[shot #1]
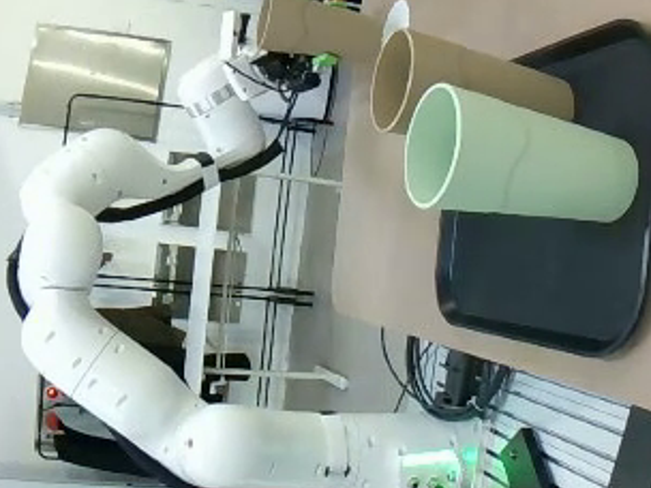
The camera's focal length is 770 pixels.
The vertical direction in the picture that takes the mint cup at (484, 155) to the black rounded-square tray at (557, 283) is down.
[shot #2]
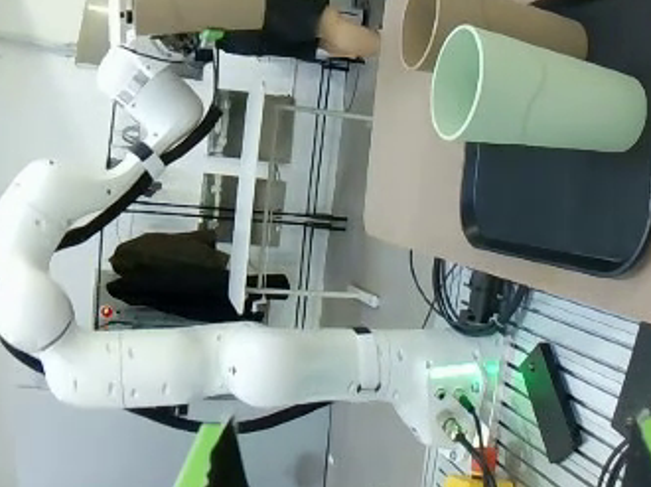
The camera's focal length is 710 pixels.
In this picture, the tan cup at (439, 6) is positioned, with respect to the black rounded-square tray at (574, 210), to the left.
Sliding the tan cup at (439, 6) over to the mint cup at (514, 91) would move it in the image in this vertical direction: down.
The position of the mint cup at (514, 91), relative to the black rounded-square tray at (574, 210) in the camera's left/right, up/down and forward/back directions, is 8.1 cm to the left, 7.7 cm up and 14.6 cm back.
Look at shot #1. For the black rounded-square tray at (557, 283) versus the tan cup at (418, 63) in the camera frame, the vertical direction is down.
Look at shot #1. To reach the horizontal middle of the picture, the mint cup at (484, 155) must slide left.
